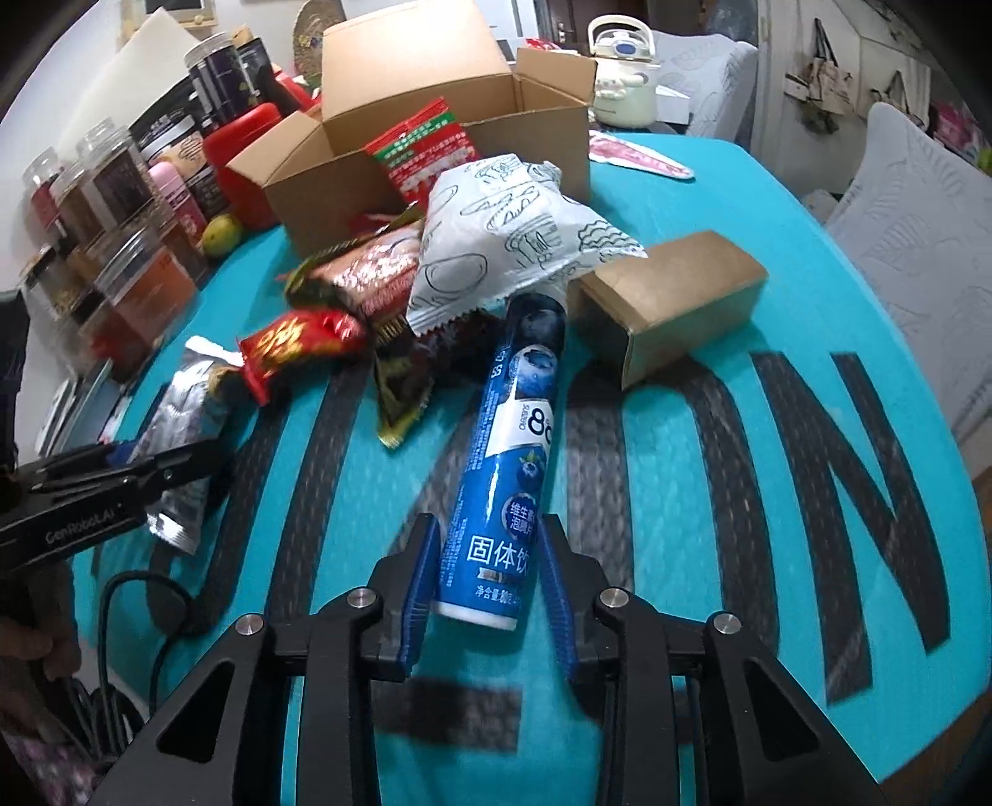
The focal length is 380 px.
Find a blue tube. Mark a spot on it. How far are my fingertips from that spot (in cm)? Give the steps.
Where the fingertips would meet: at (491, 528), depth ≈ 12.9 cm
Blue tube: at (509, 472), depth ≈ 11.8 cm
Ahead = object depth - fingertip depth = 11.8 - 12.9 = -1.1 cm
Right of the fingertips ≈ 0.6 cm
Down from the fingertips ≈ -2.1 cm
Distance = sqrt(ahead^2 + right^2 + down^2) = sqrt((-1.1)^2 + 0.6^2 + (-2.1)^2) = 2.4 cm
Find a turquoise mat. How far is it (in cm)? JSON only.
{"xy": [770, 212], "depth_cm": 22.4}
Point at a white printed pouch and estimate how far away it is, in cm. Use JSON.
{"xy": [509, 236], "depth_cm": 12.4}
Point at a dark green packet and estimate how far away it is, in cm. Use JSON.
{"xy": [397, 397], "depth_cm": 16.2}
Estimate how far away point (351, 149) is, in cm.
35.5
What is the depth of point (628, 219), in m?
0.242
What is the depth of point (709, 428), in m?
0.145
